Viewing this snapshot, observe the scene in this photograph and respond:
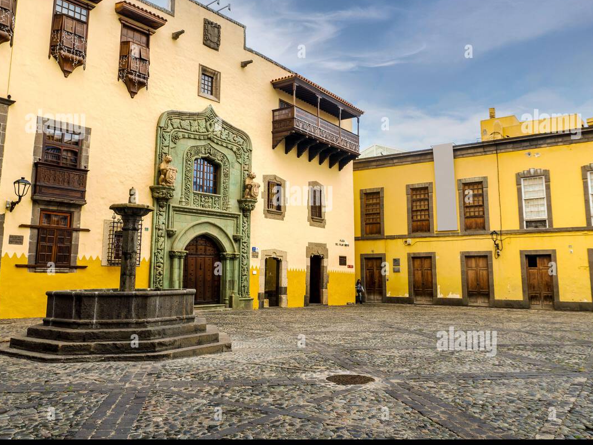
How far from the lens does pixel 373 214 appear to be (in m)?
26.0

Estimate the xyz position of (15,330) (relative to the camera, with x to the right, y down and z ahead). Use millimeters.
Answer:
(-6379, 2456, 10216)

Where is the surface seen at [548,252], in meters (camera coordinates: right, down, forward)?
(12.03, 1.44, 21.14)

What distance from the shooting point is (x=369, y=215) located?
26.2 metres

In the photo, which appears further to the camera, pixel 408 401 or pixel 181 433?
pixel 408 401

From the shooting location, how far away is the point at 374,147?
35.8 metres

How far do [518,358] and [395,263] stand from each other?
17.2 meters

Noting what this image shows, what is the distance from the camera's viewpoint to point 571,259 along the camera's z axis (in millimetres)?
20566

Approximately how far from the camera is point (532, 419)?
14.4 feet

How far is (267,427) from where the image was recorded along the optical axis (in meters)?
4.12

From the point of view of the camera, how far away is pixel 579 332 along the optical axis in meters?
11.9

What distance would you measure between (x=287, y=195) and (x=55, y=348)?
49.3ft

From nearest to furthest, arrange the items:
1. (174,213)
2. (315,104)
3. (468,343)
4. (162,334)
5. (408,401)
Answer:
(408,401) → (162,334) → (468,343) → (174,213) → (315,104)

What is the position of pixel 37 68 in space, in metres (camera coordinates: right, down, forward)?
(-7.86, -4.67, 13.61)

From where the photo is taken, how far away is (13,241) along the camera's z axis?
42.0 ft

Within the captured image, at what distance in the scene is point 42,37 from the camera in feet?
45.1

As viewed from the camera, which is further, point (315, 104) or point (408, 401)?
point (315, 104)

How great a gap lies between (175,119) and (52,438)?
1476cm

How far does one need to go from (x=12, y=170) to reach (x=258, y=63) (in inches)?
455

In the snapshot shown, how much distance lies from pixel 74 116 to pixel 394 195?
16.9 m

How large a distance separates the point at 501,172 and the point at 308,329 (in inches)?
613

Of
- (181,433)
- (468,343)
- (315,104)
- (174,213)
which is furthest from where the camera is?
(315,104)

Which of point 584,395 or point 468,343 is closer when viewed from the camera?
point 584,395
